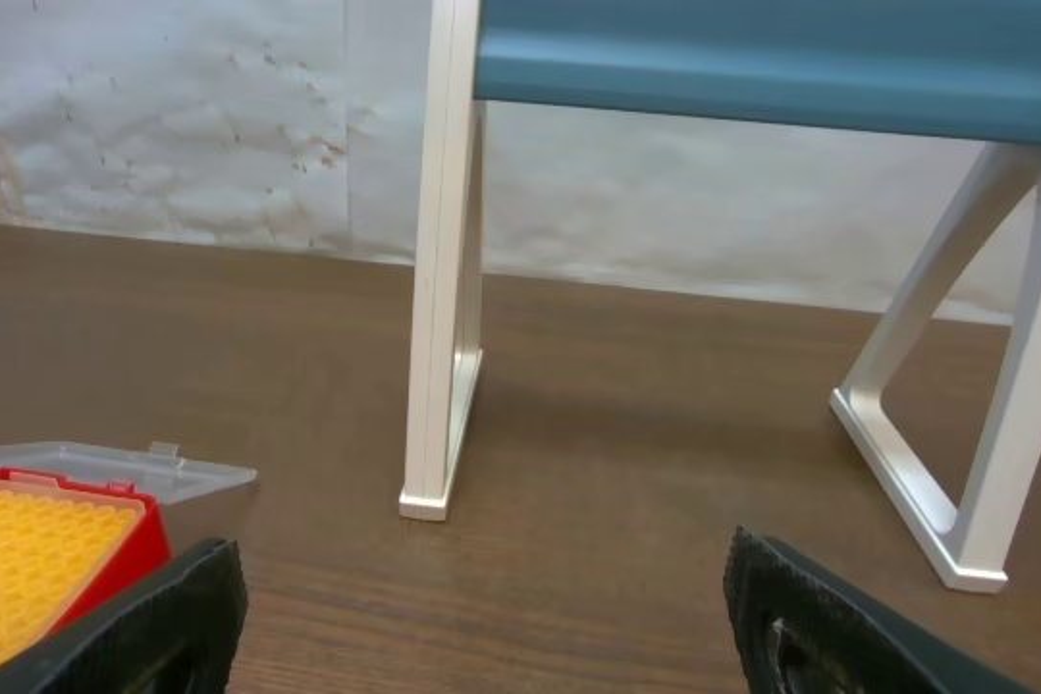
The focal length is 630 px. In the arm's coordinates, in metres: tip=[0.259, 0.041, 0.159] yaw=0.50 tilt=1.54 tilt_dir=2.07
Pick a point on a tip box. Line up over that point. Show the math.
Tip box: pixel (0, 560)
Going straight down, the gripper lands: below the picture
Gap right in the picture ≈ -0.177 m
Gap up in the picture ≈ 0.089 m
Picture right, in the arm's axes = (cos(yaw), sin(yaw)) = (cos(0.50), sin(0.50)) = (0.878, 0.479)
Picture up, in the arm's axes = (-sin(yaw), cos(yaw)) = (-0.479, 0.878)
Move = gap right * picture right + gap up * picture up = -0.177 * (0.878, 0.479) + 0.089 * (-0.479, 0.878) = (-0.198, -0.007) m
New position = tip + move = (0.259, 0.041) + (-0.198, -0.007) = (0.061, 0.034) m
Length of the move = sqrt((-0.198)^2 + (-0.007)^2) = 0.198 m
Lined up before the move (within 0.02 m)? 0.198 >= 0.02, so no
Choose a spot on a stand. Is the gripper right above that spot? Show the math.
Stand: pixel (745, 70)
Going straight down, the gripper lands: below the picture
Gap right in the picture ≈ 0.105 m
Gap up in the picture ≈ 0.231 m
Picture right, in the arm's axes = (cos(yaw), sin(yaw)) = (cos(0.50), sin(0.50)) = (0.878, 0.479)
Picture up, in the arm's axes = (-sin(yaw), cos(yaw)) = (-0.479, 0.878)
Move = gap right * picture right + gap up * picture up = 0.105 * (0.878, 0.479) + 0.231 * (-0.479, 0.878) = (-0.018, 0.253) m
New position = tip + move = (0.259, 0.041) + (-0.018, 0.253) = (0.241, 0.294) m
Length of the move = sqrt((-0.018)^2 + 0.253^2) = 0.254 m
Lined up (within 0.02 m)? 0.254 >= 0.02, so no
